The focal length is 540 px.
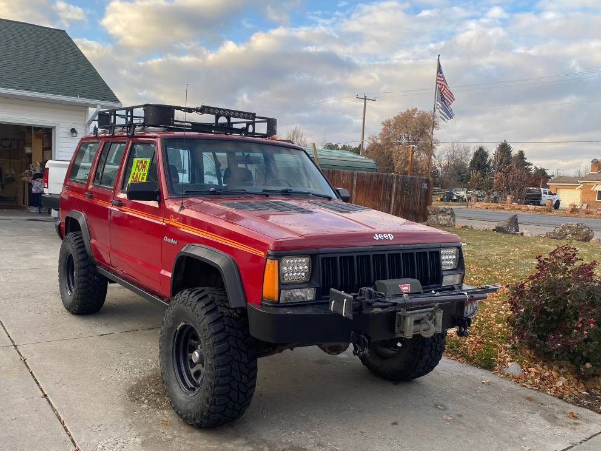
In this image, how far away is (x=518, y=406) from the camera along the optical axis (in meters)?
4.27

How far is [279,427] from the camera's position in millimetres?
3618

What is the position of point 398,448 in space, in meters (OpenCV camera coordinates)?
(0.61, 1.41, 3.43)

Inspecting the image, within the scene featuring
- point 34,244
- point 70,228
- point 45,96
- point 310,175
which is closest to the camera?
point 310,175

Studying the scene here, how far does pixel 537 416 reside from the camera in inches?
162

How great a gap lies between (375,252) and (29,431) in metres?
2.43

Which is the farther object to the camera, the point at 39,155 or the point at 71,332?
the point at 39,155

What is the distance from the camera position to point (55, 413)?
11.6ft

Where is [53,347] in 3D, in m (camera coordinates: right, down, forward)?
(-2.21, 1.09, 4.76)

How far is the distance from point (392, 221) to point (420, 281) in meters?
0.58

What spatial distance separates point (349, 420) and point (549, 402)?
1.75 m

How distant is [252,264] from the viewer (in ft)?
10.5

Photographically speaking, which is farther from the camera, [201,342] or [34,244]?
[34,244]

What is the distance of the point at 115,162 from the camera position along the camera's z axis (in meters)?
5.13

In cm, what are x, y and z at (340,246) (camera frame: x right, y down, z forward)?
(24, 13, 332)

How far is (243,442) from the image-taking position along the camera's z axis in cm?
338

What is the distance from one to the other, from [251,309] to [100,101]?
44.1 feet

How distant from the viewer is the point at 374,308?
3168 millimetres

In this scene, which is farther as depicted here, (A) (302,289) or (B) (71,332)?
(B) (71,332)

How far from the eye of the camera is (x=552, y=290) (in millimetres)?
4790

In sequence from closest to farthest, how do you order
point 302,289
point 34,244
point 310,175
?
point 302,289 < point 310,175 < point 34,244

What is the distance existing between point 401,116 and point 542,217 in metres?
36.6

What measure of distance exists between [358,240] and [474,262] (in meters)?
7.33
